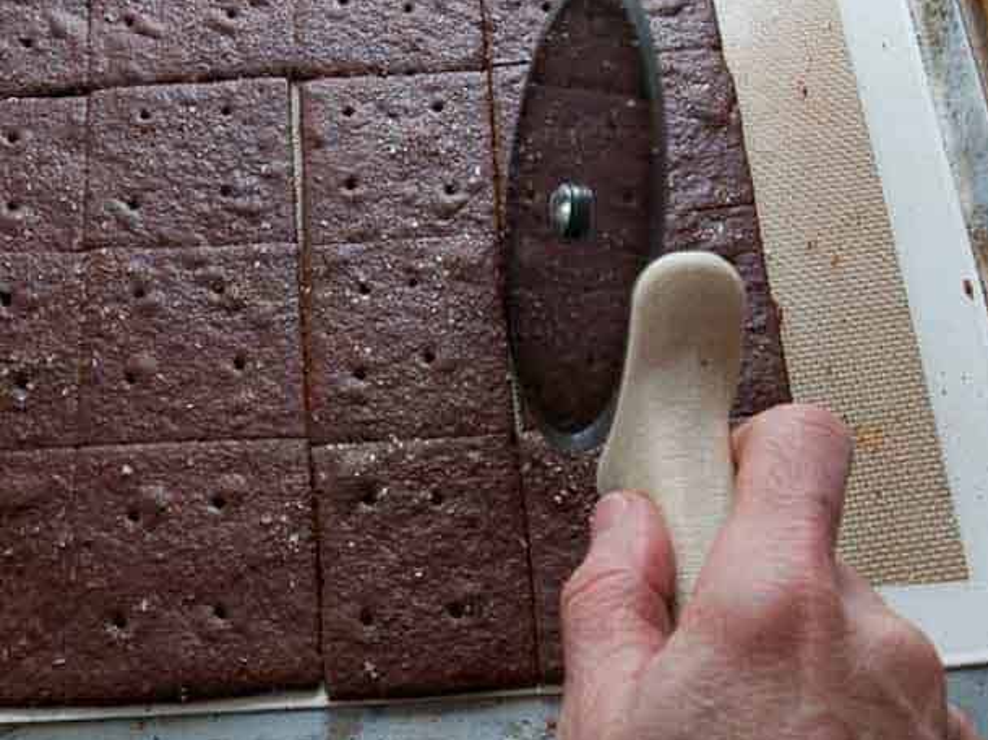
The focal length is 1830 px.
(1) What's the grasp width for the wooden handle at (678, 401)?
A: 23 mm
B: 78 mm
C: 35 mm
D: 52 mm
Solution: A
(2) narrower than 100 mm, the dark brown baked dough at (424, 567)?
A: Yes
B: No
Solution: A
